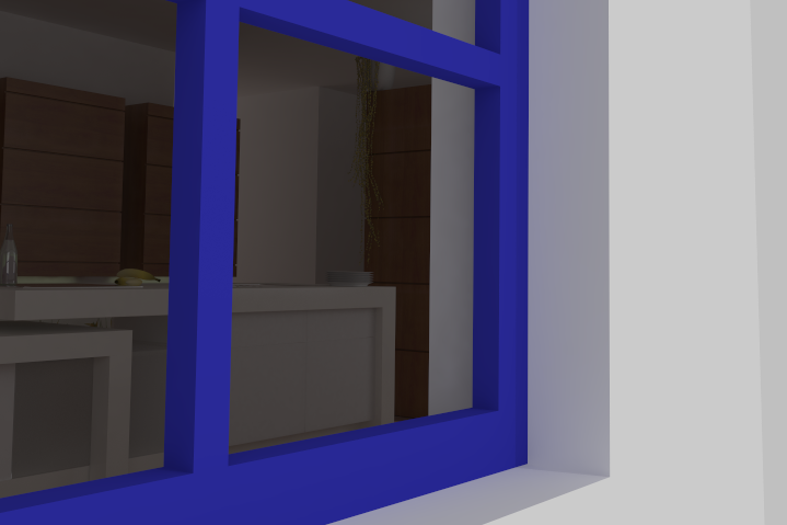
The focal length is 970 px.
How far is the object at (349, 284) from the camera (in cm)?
482.8
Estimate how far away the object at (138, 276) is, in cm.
412.1
